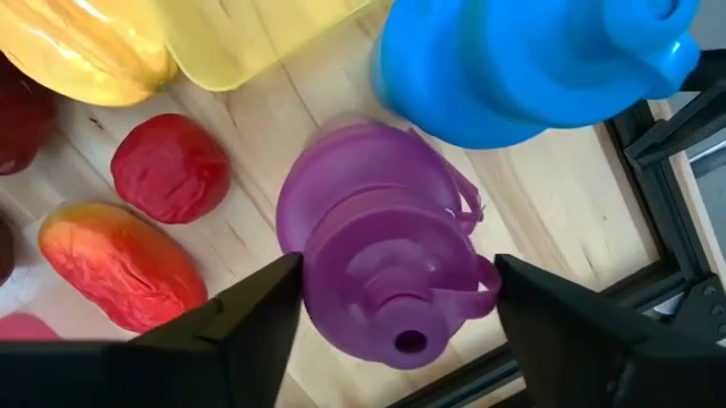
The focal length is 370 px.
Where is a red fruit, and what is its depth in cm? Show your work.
Position in the image: (170, 162)
Opposite edges: (144, 211), (201, 128)
Span in pixels = √((201 − 144)² + (211 − 128)²) = 101 px
Physical span ≈ 5.9 cm
Depth = focal length × physical span ÷ span in pixels = 370 × 5.9 ÷ 101 = 21.6 cm
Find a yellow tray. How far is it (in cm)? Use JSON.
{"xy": [230, 35], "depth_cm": 23.9}
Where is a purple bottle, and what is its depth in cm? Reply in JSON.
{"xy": [374, 220], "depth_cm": 9.5}
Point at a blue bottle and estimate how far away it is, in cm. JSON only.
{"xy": [497, 69], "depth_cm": 8.1}
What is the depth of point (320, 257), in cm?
9.5
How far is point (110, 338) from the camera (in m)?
0.304
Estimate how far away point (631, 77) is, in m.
0.077
